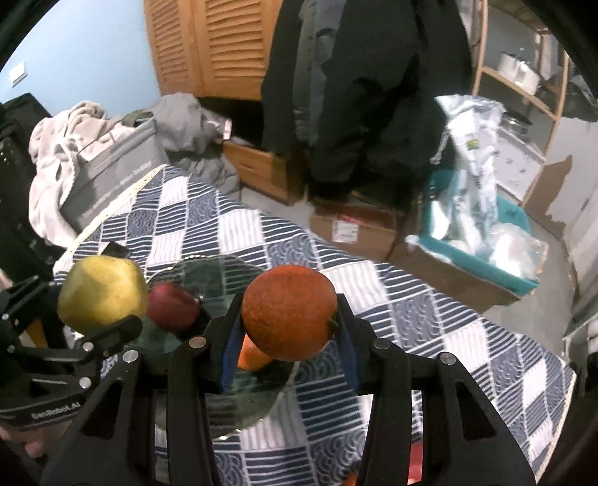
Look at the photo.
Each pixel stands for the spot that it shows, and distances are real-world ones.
The segment joining the spot at (271, 396) and the spot at (436, 362) has a length of 226 millimeters.
The segment joining the spot at (417, 211) and the spot at (266, 375) has a length of 480 millimeters.
The segment joining the spot at (121, 302) and the spot at (139, 166) has a length of 511 millimeters.
For the spot at (266, 375) versus the spot at (417, 211), closer to the camera is the spot at (266, 375).
The spot at (121, 302) sits 120 millimeters from the camera.
In camera coordinates, the spot at (271, 396) has a depth of 226 millimeters.
From where the picture was taken, the spot at (139, 166) is about 481 millimeters away.
